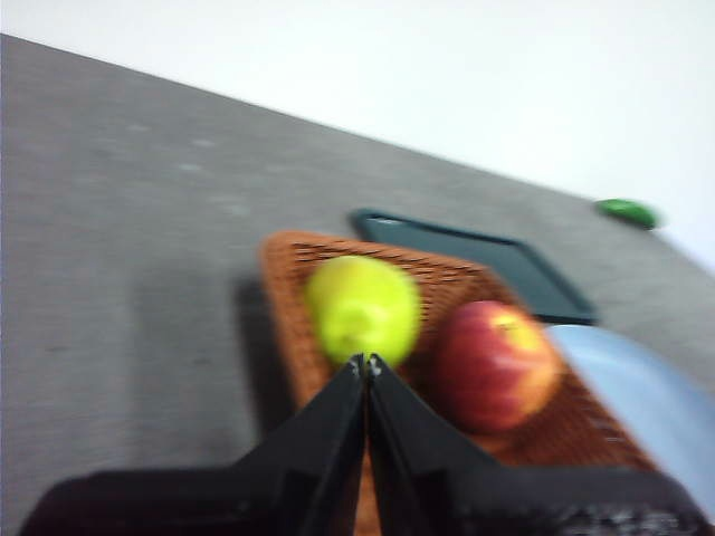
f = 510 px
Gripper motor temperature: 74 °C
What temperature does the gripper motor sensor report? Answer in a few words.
74 °C
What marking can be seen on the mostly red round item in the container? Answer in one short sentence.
It has a yellow patch on its side.
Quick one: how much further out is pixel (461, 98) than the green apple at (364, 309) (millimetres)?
594 millimetres
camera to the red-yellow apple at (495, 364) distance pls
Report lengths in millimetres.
279 millimetres
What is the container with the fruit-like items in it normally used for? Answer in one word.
Storage
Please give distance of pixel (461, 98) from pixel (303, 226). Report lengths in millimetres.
499 millimetres
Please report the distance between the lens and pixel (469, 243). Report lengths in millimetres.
612 millimetres
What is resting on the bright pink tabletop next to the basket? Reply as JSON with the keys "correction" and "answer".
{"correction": "The tabletop is grey, not bright pink.", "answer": "A dark flat tray-like object and a pale blue rounded dish are next to the basket."}
